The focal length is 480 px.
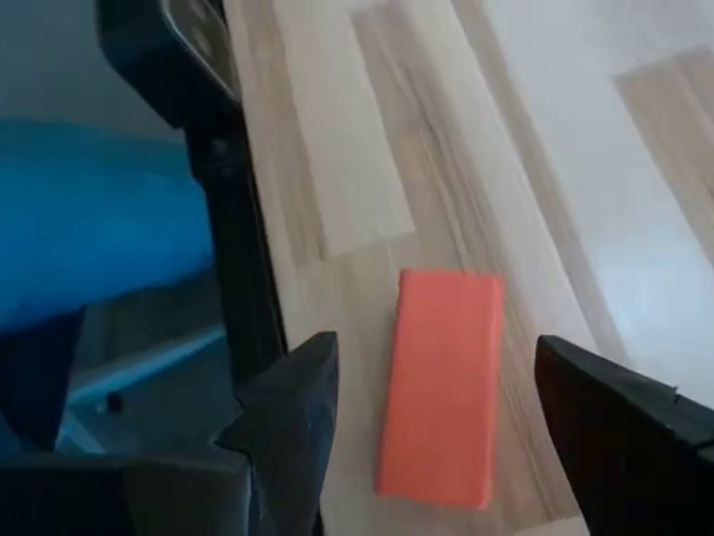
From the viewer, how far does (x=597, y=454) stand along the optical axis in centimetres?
7.5

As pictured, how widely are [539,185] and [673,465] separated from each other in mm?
126

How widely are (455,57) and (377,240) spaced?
84 millimetres

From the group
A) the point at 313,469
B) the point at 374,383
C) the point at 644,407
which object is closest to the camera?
the point at 644,407

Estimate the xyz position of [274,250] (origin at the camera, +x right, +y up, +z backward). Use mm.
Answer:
(-30, 6, -184)

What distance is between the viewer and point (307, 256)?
0.589 ft

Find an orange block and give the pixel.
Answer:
(441, 386)

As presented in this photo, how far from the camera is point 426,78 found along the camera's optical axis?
0.633ft

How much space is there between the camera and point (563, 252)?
6.21 inches

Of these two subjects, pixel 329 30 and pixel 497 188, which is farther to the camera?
pixel 329 30

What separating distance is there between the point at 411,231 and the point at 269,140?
73mm

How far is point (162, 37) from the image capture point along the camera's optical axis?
159 millimetres

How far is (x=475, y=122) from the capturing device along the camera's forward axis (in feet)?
0.594

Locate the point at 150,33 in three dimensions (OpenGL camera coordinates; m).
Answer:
(-0.066, 0.075, -0.159)

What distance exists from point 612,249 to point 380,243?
0.079m

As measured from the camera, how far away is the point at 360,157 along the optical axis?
188mm

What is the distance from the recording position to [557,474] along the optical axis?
5.41 inches

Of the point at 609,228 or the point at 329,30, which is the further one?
the point at 329,30
